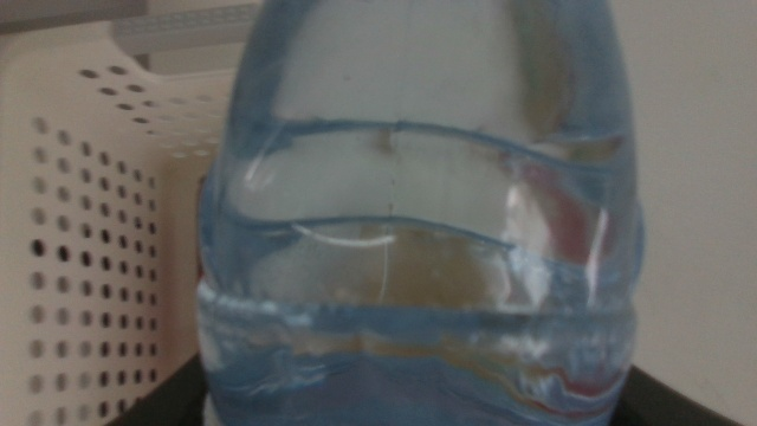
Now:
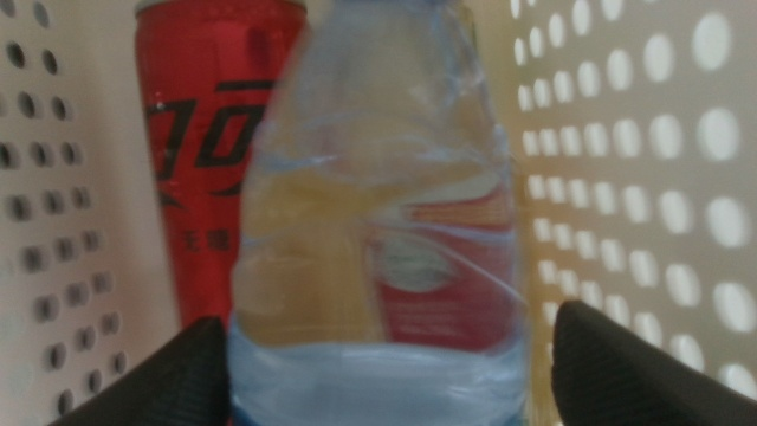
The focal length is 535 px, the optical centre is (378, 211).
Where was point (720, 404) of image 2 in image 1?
on the gripper
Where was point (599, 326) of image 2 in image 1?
on the gripper
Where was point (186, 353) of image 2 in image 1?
on the gripper
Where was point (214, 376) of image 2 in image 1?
on the gripper
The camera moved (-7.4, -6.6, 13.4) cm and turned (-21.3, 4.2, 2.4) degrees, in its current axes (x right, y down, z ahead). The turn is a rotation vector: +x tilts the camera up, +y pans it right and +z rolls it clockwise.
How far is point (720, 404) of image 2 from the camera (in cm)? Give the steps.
Match in image 1: it moves with the camera, so can't triangulate
Estimated depth ≈ 7.6 cm
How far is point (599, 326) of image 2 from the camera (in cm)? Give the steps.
Match in image 1: it moves with the camera, so can't triangulate
Estimated depth ≈ 10.3 cm
